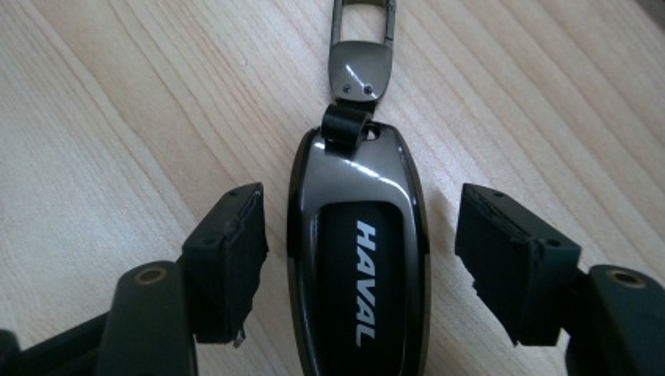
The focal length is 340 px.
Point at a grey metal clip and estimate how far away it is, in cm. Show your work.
Location: (361, 58)
Edge pixels: (329, 51), (390, 56)
Apparent size = √((390 − 329)² + (56 − 51)²) = 61 px
True size ≈ 2.0 cm
Distance from the camera = focal length × true size / apparent size = 340 × 2.0 / 61 = 11.1 cm
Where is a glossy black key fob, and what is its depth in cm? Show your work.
Location: (358, 246)
Edge pixels: (289, 248), (427, 248)
Apparent size = 427 − 289 = 138 px
True size ≈ 3.9 cm
Distance from the camera = focal length × true size / apparent size = 340 × 3.9 / 138 = 9.6 cm
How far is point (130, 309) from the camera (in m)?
0.055
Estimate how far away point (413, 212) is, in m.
0.096
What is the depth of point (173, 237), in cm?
11.4
